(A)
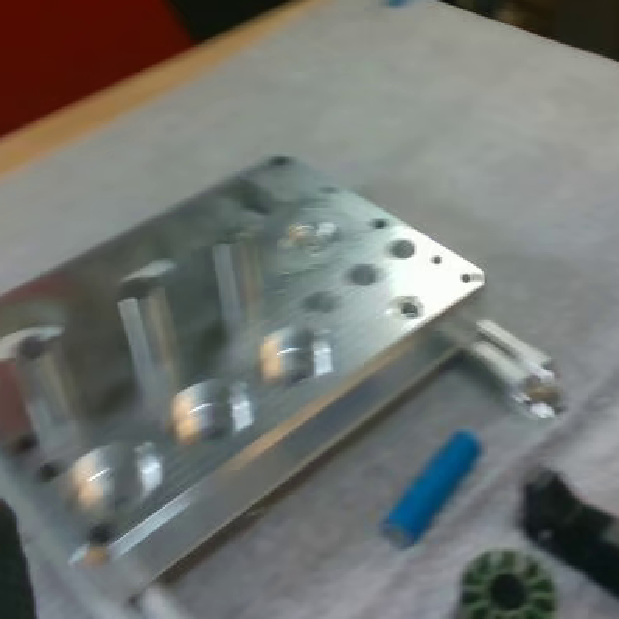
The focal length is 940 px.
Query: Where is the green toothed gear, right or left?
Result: right
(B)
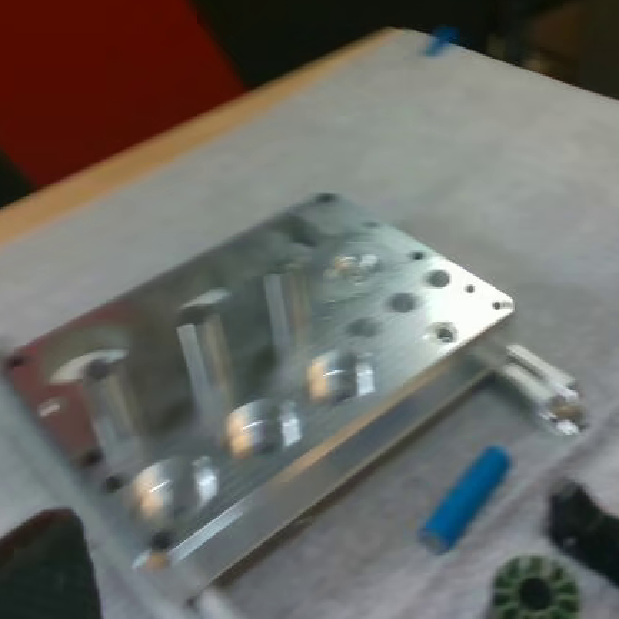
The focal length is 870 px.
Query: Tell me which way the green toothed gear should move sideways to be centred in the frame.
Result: left
